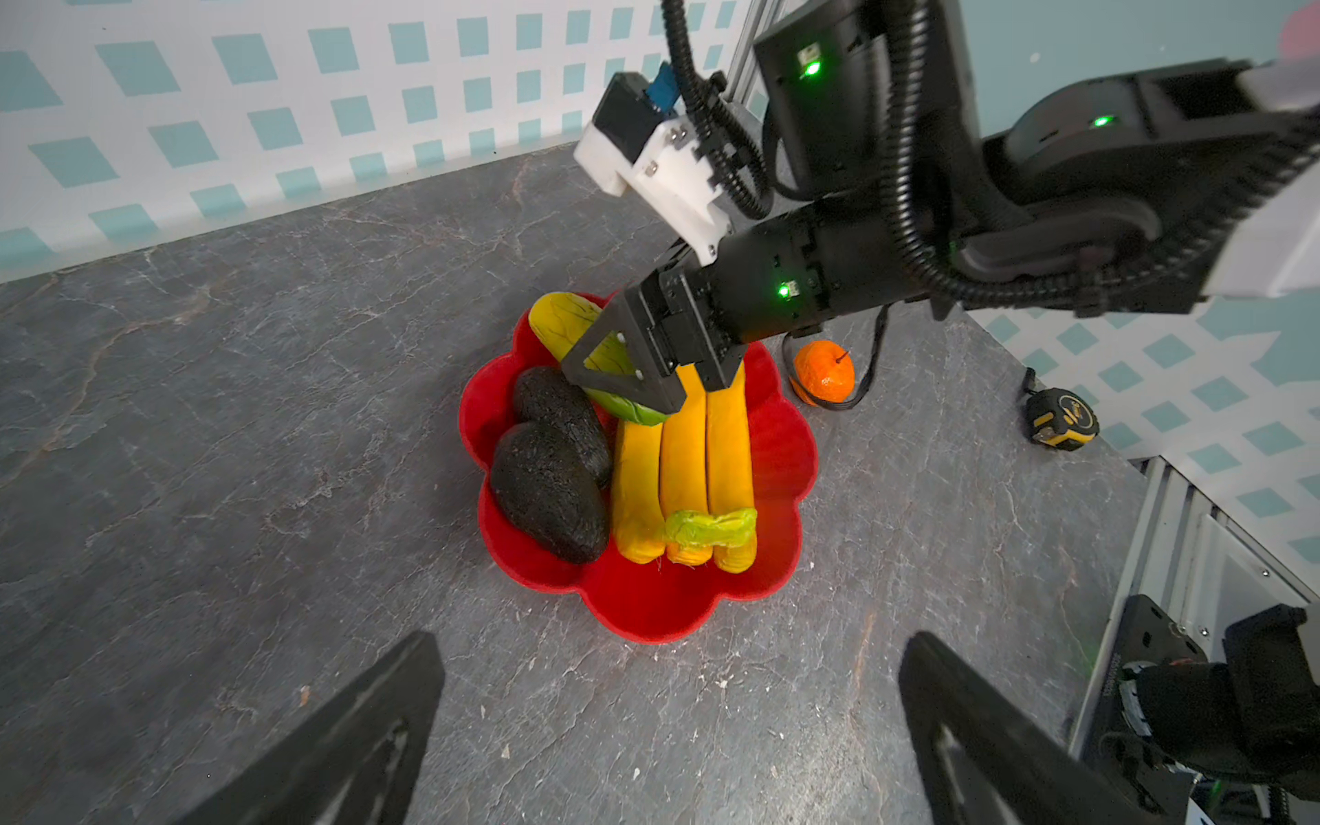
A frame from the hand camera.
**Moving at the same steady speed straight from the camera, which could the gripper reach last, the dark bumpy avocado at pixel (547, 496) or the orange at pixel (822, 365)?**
the orange

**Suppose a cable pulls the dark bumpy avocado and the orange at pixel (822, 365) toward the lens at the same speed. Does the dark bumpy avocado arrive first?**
yes

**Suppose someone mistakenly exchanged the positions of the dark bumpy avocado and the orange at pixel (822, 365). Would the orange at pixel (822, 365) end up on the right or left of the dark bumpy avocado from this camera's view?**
left

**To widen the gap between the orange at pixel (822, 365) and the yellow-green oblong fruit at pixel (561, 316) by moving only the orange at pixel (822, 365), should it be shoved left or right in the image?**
right

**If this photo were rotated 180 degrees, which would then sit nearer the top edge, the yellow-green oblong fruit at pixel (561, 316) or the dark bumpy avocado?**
the dark bumpy avocado

